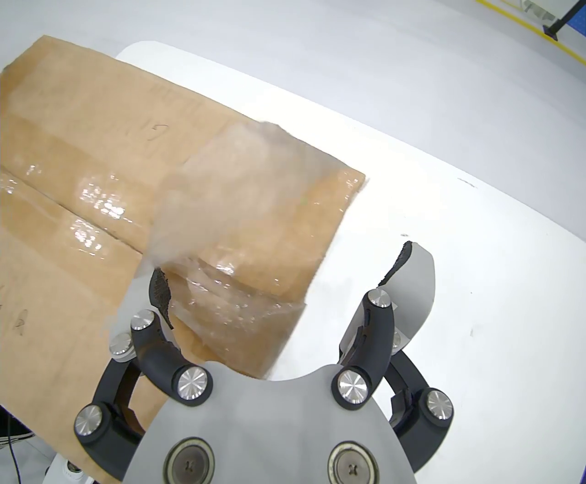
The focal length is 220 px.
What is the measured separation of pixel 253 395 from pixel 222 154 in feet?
0.452

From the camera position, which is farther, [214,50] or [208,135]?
[214,50]

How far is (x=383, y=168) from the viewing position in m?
0.333

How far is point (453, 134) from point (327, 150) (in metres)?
1.260

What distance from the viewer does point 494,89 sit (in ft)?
4.008

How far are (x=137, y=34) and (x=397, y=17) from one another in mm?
1677

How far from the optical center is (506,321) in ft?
0.944

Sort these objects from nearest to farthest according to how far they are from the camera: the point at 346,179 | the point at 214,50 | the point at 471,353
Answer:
the point at 346,179 → the point at 471,353 → the point at 214,50

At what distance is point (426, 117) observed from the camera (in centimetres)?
115.5

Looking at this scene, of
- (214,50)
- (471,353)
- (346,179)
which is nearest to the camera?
(346,179)

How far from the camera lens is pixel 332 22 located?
131.2cm

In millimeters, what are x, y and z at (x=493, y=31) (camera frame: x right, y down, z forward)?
(1577, -1499, 1359)

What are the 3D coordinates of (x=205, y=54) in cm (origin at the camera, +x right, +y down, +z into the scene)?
(-42.9, -105.1, 123.1)

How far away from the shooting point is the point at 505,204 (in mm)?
325

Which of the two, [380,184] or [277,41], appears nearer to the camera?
[380,184]

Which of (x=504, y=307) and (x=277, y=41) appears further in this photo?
(x=277, y=41)

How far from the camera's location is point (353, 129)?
0.345 m

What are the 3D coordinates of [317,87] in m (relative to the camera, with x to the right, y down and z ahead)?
(0.205, -0.819, 1.185)

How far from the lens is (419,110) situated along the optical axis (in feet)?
3.824

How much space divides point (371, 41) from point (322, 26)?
1.055 feet

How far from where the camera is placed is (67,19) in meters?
1.238

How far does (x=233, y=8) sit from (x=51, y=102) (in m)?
1.809

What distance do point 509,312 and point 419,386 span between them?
35.8 cm
